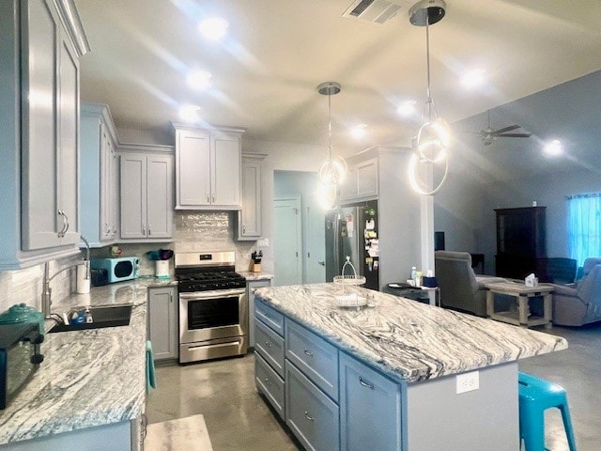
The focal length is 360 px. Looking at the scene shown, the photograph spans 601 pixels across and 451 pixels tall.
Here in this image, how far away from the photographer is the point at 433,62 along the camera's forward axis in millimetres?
2666

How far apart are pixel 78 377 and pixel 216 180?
10.1 ft

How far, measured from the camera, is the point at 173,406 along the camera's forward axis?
302cm

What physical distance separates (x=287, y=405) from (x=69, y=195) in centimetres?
187

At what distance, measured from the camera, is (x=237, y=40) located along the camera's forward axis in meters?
2.32

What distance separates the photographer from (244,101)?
339cm

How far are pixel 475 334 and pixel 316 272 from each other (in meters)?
4.77

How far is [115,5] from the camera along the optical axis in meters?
1.95

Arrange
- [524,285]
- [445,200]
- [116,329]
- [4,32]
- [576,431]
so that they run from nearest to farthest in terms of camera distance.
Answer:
[4,32]
[116,329]
[576,431]
[524,285]
[445,200]

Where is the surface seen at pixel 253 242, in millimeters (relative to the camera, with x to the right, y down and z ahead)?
(-631, 231, 4812)

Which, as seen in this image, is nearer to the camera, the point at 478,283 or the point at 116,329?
the point at 116,329

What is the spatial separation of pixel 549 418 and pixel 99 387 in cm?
306

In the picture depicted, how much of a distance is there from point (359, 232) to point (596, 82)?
3.33 meters

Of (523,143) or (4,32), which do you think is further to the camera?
(523,143)

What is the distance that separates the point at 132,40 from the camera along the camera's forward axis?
7.53 ft

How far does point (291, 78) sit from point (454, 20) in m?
1.25

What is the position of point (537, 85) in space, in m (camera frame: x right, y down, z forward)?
(2.04, -1.20, 3.11)

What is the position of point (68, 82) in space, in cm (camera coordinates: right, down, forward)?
(-106, -65, 164)

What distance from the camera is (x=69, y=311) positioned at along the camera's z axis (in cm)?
251

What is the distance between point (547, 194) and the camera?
8.26m

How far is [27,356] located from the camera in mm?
1309

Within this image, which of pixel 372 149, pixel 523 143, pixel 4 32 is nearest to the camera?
pixel 4 32

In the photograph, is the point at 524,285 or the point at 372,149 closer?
the point at 372,149
